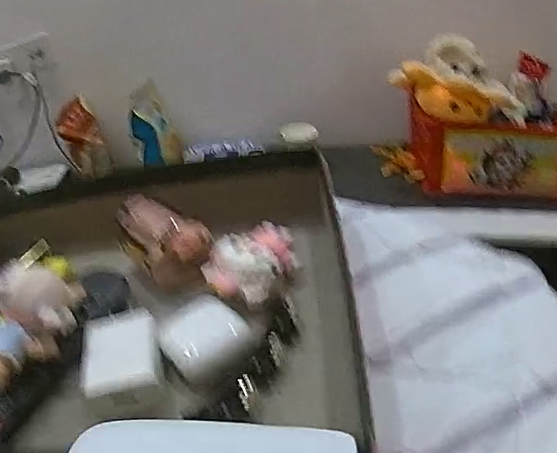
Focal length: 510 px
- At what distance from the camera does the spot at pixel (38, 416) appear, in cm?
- 24.3 centimetres
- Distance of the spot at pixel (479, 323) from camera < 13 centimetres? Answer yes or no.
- no
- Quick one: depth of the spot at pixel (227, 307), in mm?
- 275 millimetres
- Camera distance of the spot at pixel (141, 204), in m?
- 0.328 metres
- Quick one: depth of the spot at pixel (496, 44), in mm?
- 1048 millimetres
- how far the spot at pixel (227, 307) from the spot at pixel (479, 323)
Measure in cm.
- 14.4 centimetres
